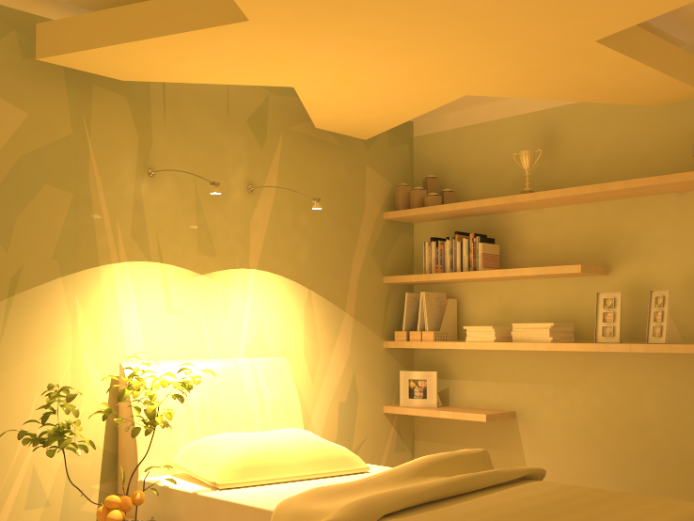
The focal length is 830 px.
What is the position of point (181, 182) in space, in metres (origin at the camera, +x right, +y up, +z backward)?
(-0.82, 0.38, -4.13)

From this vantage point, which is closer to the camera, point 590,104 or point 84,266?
point 84,266

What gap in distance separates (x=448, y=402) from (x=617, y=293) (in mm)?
1345

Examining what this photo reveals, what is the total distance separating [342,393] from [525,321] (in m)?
1.14

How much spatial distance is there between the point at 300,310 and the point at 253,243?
493 mm

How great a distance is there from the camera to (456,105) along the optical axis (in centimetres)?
512

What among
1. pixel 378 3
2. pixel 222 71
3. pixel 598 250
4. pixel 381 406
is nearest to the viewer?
pixel 378 3

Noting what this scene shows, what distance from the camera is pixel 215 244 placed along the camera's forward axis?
426 centimetres

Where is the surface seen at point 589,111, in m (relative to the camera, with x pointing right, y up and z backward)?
(1.32, 0.81, -4.64)

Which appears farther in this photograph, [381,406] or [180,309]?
[381,406]

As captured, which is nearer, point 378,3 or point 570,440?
point 378,3

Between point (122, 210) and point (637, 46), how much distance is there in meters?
2.36

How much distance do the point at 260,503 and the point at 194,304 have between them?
4.36 feet

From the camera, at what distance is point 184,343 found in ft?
13.4

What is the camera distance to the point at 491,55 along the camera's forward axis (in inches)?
135

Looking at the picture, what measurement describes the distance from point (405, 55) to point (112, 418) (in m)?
2.06

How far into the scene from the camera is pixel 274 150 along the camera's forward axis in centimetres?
459

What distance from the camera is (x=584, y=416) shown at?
453 centimetres

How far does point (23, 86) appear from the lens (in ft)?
11.7

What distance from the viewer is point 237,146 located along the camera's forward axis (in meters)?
4.40

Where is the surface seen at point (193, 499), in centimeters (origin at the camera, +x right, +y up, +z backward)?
(-62, -96, -330)

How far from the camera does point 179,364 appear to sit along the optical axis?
397cm

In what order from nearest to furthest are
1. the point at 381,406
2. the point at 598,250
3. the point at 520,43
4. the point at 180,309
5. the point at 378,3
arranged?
the point at 378,3
the point at 520,43
the point at 180,309
the point at 598,250
the point at 381,406
